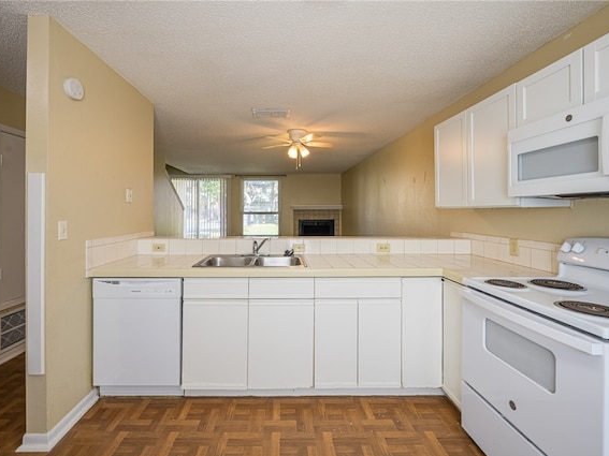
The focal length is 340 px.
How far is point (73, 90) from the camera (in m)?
1.852
